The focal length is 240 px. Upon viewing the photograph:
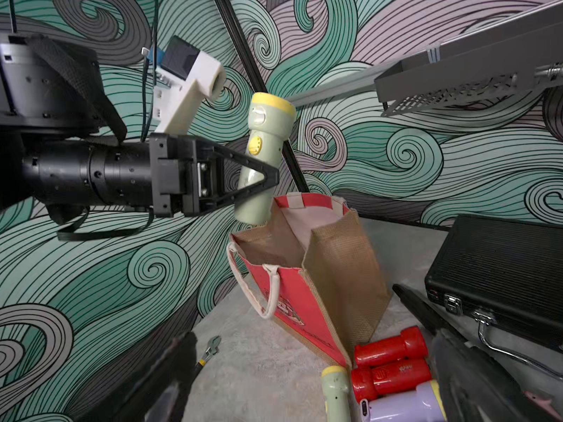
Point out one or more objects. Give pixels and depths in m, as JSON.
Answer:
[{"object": "green flashlight", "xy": [266, 146], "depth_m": 0.245}, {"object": "tote bag", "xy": [307, 292], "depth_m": 0.348}]

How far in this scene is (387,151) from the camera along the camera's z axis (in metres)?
0.602

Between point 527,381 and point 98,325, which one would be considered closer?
point 527,381

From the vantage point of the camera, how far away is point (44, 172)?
220 millimetres

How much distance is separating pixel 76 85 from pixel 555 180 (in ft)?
2.249

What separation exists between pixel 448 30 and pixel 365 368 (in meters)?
0.573

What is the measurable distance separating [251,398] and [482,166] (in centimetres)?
64.4

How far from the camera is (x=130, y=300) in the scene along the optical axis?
2.160 feet

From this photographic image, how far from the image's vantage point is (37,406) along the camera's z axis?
574mm

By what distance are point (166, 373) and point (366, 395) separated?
0.389m

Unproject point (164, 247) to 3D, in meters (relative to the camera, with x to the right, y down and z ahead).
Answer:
(-0.315, 0.094, 0.695)

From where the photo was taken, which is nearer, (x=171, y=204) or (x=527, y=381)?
(x=171, y=204)

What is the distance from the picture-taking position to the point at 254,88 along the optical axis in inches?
31.46

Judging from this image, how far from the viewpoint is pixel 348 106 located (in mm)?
621

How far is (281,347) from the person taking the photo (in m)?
0.531

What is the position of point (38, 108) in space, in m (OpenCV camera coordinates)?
(-0.187, -0.075, 0.207)

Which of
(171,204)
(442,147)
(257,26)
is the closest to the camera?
(171,204)

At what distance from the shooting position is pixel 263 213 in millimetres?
257
